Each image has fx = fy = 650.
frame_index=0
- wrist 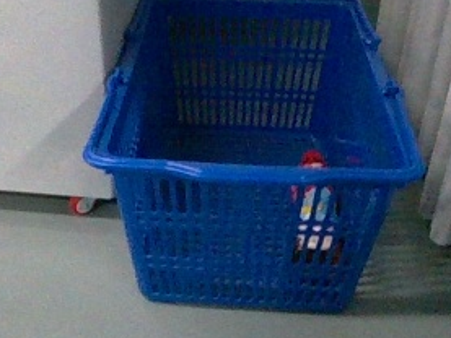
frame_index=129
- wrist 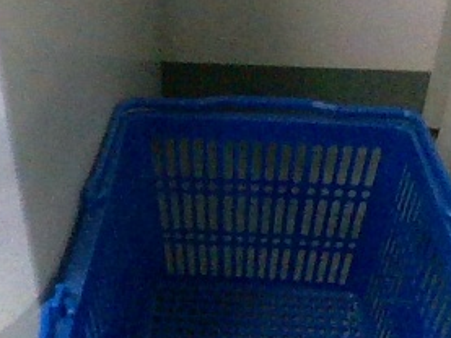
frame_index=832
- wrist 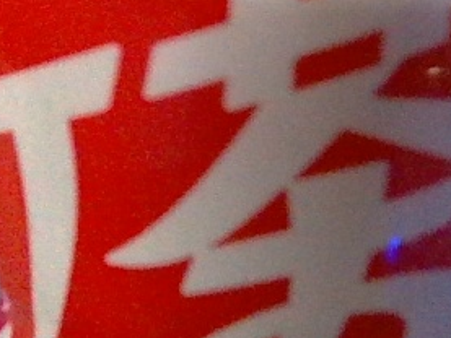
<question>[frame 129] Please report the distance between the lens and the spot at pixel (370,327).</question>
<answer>about 75 cm</answer>
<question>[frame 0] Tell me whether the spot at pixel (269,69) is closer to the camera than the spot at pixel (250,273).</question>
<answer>no</answer>
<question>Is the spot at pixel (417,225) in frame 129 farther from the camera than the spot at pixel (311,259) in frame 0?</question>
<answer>no</answer>
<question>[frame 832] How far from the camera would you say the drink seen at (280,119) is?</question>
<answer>about 6 cm</answer>
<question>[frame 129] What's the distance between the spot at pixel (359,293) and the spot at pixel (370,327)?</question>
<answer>about 5 cm</answer>
